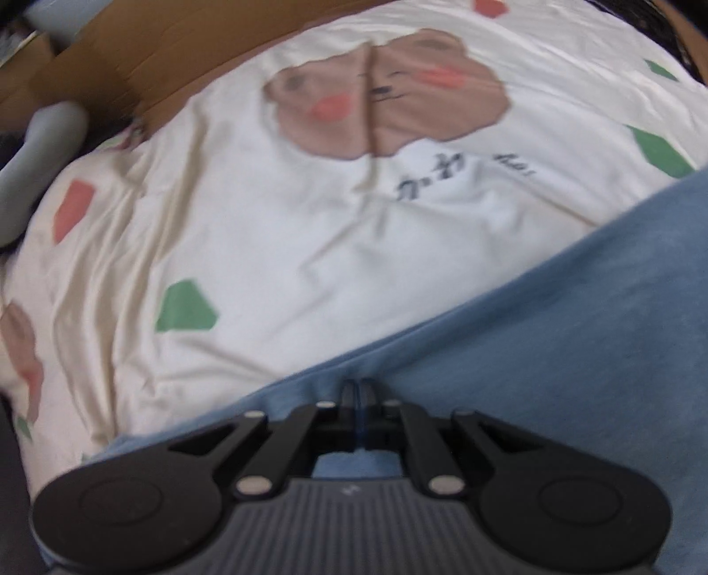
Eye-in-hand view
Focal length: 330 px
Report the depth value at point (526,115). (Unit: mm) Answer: 190 mm.
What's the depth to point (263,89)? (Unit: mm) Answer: 274 mm.
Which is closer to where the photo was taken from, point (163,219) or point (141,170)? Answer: Point (163,219).
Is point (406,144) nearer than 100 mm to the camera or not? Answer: No.
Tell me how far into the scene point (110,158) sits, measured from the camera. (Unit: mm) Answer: 275 mm.
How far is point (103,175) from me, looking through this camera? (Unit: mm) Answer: 262 mm.
